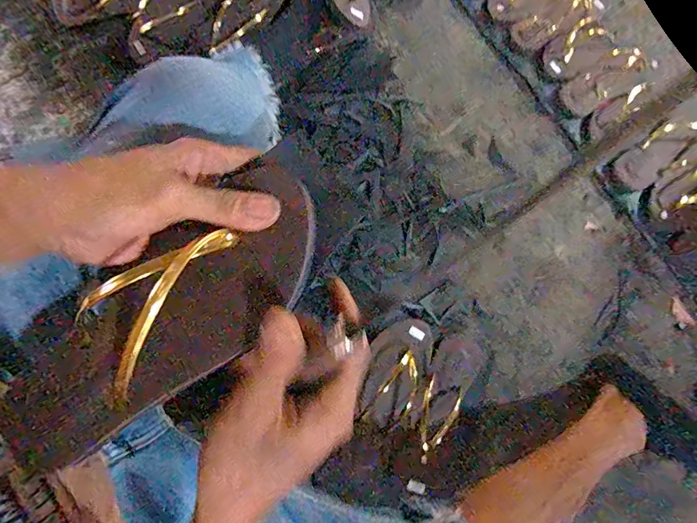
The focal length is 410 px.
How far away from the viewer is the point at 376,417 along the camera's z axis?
0.588 metres

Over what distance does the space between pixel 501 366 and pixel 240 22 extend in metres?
0.710

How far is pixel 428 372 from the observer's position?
63.3 cm

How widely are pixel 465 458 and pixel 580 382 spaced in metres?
0.238

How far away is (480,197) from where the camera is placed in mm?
751

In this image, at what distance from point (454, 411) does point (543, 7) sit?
0.813m

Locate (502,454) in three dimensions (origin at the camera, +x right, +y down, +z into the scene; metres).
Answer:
(0.210, 0.264, 0.561)

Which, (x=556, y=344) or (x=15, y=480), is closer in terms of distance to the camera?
(x=15, y=480)

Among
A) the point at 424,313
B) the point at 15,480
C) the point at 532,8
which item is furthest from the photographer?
the point at 532,8

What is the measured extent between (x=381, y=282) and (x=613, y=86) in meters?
0.601

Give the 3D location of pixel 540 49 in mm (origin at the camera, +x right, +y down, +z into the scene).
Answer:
(384, -425, 823)

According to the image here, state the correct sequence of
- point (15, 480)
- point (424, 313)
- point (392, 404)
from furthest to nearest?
point (424, 313), point (392, 404), point (15, 480)

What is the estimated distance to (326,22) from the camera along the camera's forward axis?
2.390ft

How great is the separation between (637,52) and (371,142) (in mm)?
569

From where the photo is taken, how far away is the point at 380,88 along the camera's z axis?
0.765m

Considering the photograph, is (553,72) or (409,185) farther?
(553,72)

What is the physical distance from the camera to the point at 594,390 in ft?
2.084

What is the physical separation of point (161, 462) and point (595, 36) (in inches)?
40.02

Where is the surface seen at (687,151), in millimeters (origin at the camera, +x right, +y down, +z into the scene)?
(614, -199, 745)

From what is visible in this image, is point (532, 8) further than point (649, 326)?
Yes

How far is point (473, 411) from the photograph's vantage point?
60.6cm

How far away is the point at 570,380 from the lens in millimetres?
648

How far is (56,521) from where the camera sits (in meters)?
0.292
